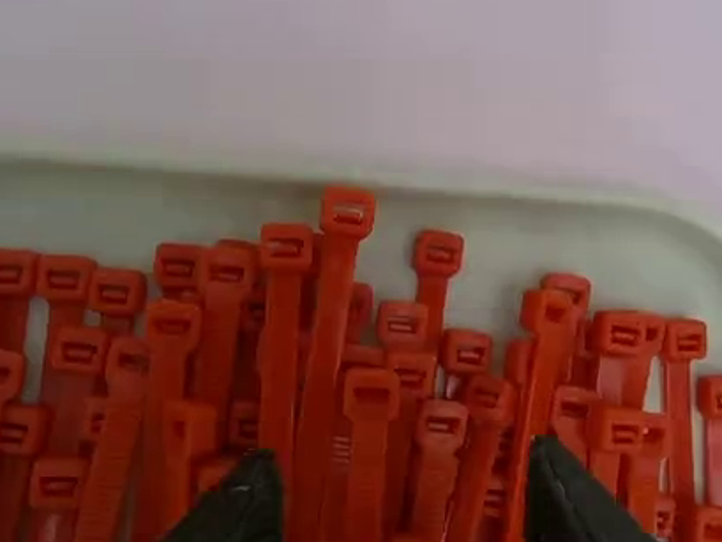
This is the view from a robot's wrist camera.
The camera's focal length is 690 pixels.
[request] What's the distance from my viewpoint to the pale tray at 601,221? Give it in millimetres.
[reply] around 140 millimetres
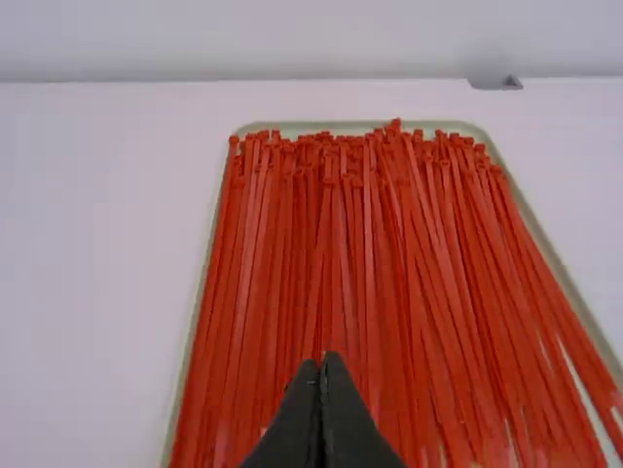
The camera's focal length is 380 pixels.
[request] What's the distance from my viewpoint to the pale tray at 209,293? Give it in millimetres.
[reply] around 258 millimetres
